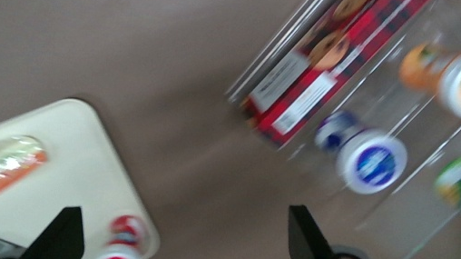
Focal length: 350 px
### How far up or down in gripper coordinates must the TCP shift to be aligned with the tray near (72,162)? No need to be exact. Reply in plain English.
The up/down offset of the tray near (72,162) from the tool axis, in the gripper frame, is 9 cm down.

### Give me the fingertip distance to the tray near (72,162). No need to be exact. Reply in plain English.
The straight-line distance between the gripper tips and the tray near (72,162) is 37 cm.

